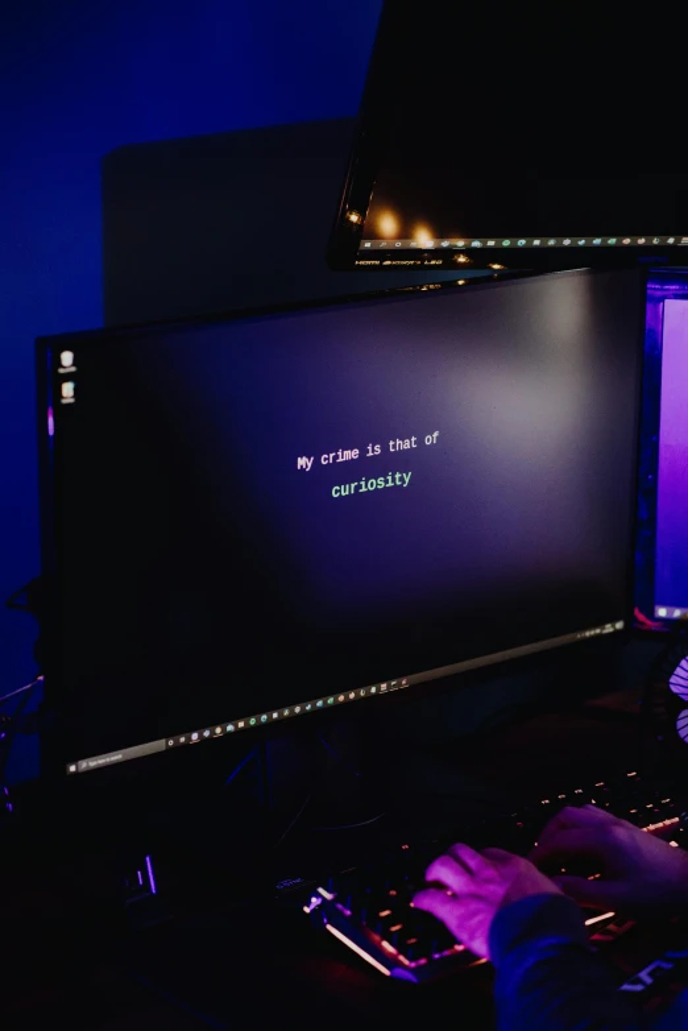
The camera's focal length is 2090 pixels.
Query: Longest visible extent of the computer monitor at <332, 504>?
Result: 0.58 m
Query: please estimate depth for the computer monitor at <332, 504>
Result: 1.96 m
Query: Range to the mechanical keyboard at <403, 869>?
Result: 1.87 m
